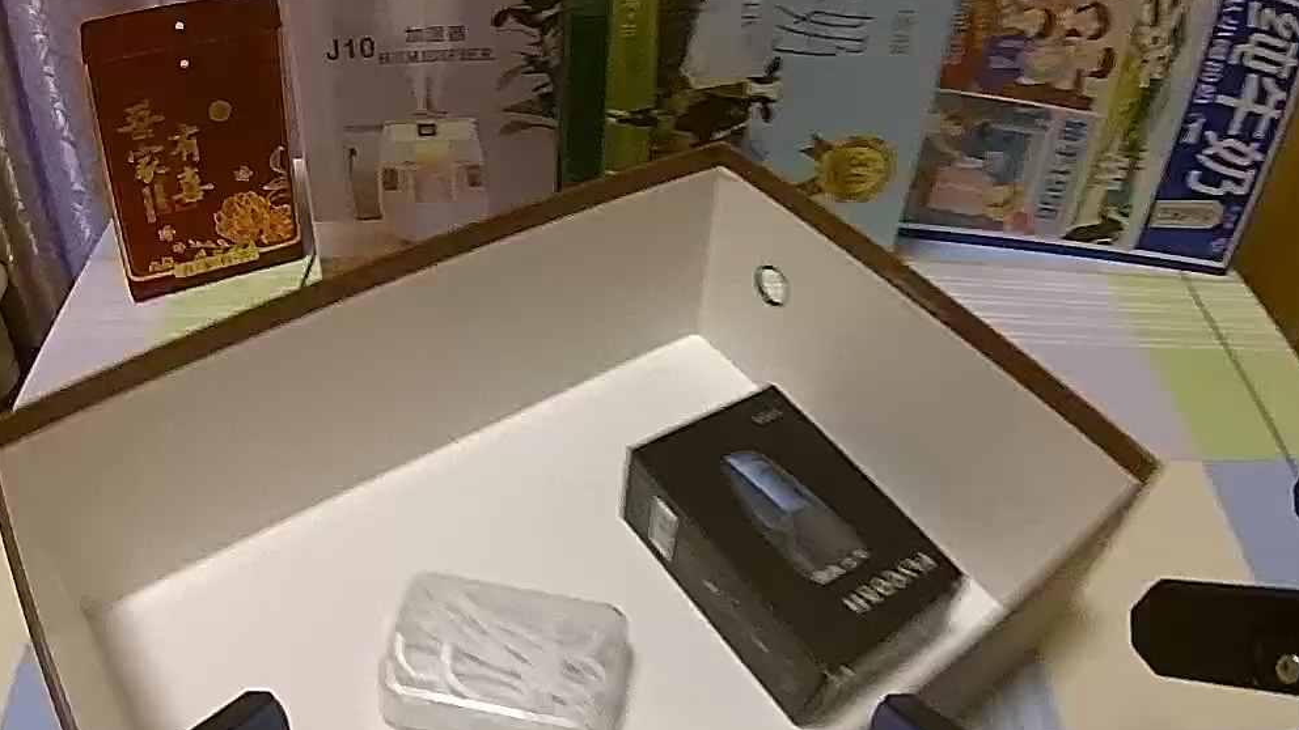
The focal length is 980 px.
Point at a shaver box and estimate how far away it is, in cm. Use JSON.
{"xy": [812, 573], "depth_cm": 35.8}
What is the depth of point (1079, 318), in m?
0.549
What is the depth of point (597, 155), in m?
0.494
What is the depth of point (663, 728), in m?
0.362
